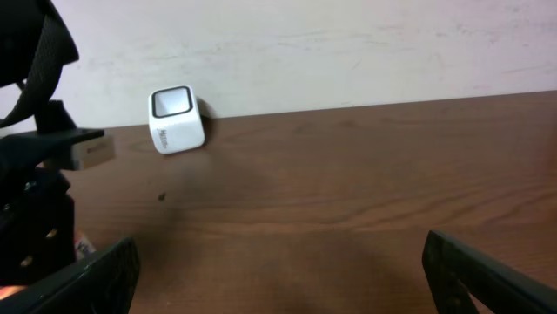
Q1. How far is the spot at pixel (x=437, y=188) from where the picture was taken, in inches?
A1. 13.8 inches from the camera.

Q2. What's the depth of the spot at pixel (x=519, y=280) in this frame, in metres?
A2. It's roughly 0.062 metres from the lens.

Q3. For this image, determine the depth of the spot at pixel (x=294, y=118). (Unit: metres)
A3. The depth is 0.576 metres.

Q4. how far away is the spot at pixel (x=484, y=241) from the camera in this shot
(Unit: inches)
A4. Approximately 10.9 inches.

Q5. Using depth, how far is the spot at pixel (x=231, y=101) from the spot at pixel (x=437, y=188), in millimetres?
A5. Estimated: 418 millimetres.

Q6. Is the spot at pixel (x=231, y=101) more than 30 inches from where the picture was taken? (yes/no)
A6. No.

